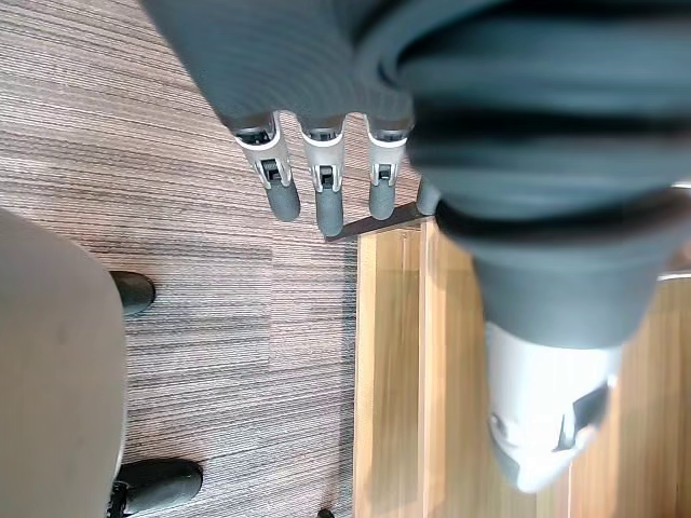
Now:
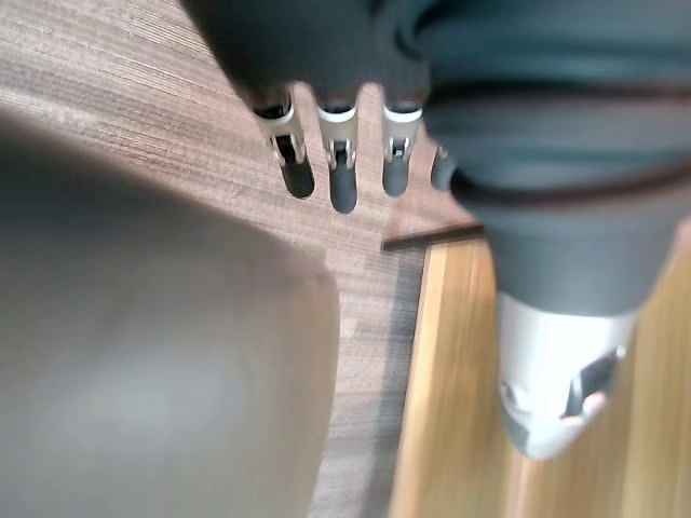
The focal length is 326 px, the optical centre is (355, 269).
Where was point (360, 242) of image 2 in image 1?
[303, 236]
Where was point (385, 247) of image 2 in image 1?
[329, 237]
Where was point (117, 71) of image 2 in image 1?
[57, 120]
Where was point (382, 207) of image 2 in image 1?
hidden
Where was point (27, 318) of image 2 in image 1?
out of view
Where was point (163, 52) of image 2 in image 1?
[95, 94]
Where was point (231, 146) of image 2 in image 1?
[170, 168]
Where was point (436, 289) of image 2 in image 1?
[369, 272]
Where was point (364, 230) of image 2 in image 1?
[307, 225]
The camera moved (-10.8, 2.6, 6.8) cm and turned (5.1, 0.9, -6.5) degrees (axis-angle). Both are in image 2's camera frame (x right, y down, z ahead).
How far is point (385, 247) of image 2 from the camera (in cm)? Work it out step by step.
In image 1: (329, 237)
Lens distortion: small
Without the rotation = (329, 237) rotated by (-5.1, -0.9, 6.5) degrees = (326, 263)
Parallax in x = 326 - 385 = -59 px
Pixels from centre = 326 - 355 = -29 px
Depth = (focal length * move right - pixels from centre * move ahead) / parallax = (326 * (-10.8) - (-29) * 6.8) / (-59) = (-3520.8 - (-197.2)) / (-59) = -3323.6 / (-59) = 56.3 cm
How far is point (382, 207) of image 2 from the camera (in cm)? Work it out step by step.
In image 1: hidden, so can't triangulate
Depth by eye: about 57.3 cm
